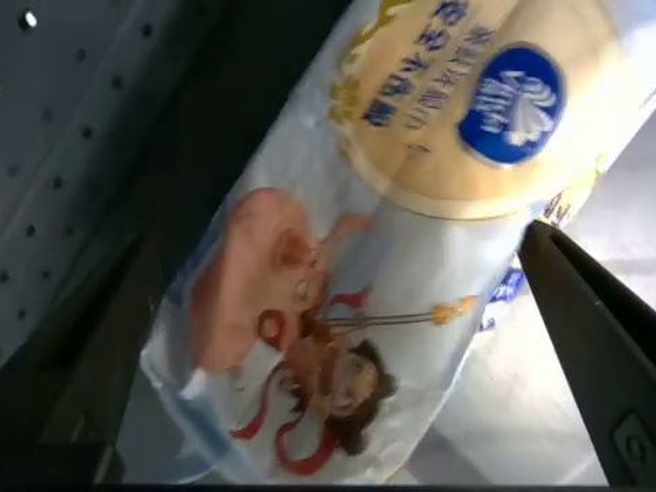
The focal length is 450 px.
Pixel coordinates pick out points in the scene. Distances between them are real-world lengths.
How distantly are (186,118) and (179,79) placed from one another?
19mm

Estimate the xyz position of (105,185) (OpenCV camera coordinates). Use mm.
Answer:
(-115, -31, 228)

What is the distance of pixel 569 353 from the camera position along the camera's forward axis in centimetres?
10.7

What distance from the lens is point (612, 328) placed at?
9.2cm

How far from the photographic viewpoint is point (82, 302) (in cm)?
8.7

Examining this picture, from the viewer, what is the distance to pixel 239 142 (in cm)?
23.3

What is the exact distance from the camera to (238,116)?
23.2 cm

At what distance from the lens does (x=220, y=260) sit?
13.2cm

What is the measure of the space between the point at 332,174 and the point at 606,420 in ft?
0.28

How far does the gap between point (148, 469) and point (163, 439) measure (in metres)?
0.02

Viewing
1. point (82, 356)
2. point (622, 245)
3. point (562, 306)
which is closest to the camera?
point (82, 356)

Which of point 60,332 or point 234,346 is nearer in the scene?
point 60,332

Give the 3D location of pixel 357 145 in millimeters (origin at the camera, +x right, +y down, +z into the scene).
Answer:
(8, -26, 120)

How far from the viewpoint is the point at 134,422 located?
23.8 cm

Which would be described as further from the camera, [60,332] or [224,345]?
[224,345]

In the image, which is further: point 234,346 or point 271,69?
point 271,69

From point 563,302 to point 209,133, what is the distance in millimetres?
187

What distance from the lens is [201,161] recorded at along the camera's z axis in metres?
0.23

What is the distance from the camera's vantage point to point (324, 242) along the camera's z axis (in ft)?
0.40

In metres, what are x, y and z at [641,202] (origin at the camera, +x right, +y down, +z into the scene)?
(0.130, -0.018, 0.192)

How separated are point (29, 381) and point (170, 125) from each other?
187mm

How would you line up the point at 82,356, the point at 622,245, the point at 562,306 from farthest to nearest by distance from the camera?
the point at 622,245 → the point at 562,306 → the point at 82,356

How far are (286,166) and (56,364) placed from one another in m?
0.08
